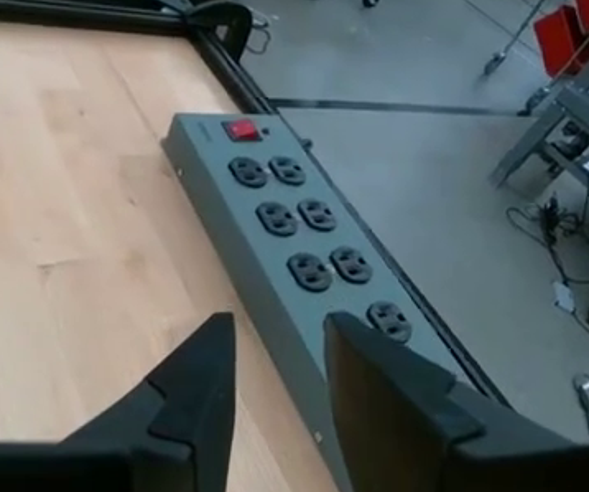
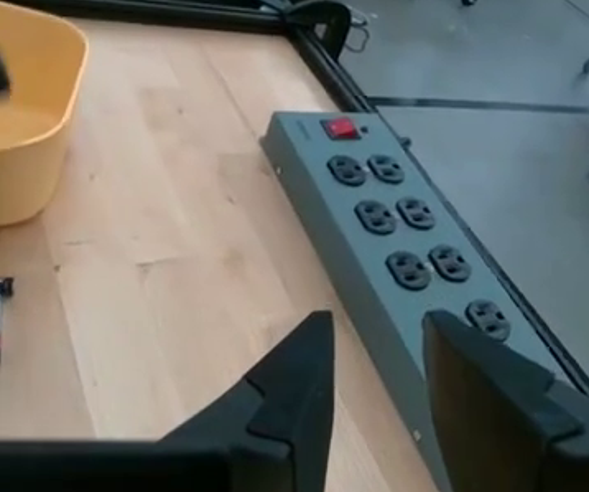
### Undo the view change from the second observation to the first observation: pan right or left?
left

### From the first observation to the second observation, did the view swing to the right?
no

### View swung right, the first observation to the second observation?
no

